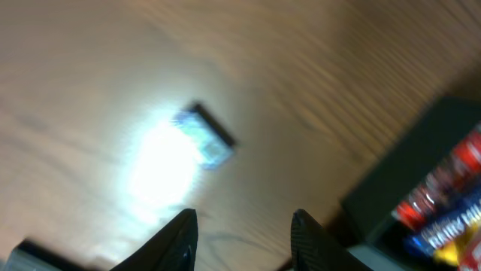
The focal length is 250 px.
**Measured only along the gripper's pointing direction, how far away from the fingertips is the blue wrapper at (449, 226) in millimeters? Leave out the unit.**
123

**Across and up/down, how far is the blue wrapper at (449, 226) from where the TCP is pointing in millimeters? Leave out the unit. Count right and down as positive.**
(227, 131)

